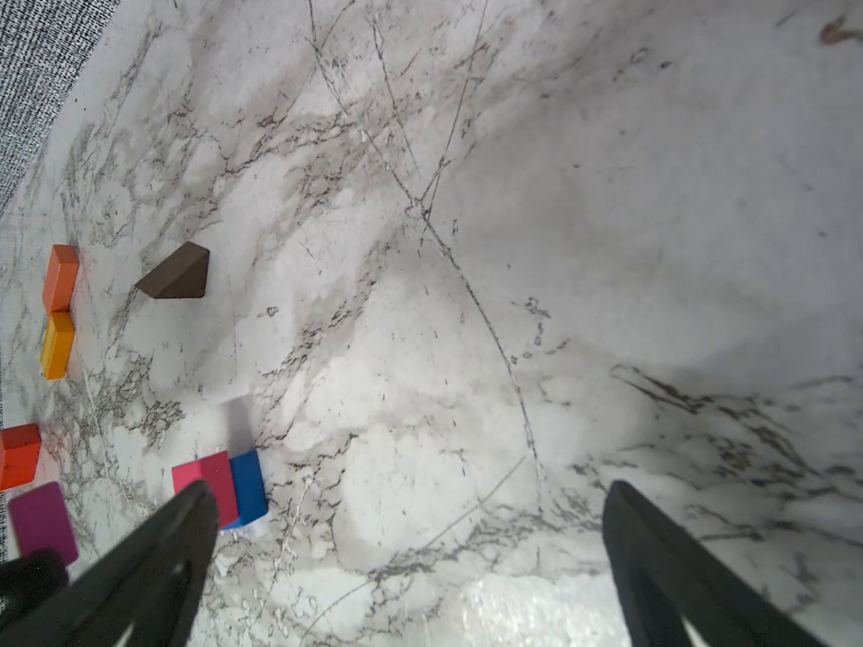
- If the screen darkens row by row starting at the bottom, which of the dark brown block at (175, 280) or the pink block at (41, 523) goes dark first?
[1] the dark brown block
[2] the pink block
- 2
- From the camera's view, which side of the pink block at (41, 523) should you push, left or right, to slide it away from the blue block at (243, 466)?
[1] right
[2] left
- 1
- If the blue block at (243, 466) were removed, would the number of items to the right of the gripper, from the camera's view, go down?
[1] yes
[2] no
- 2
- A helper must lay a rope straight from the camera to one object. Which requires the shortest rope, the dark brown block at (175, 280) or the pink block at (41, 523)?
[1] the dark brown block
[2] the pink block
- 2
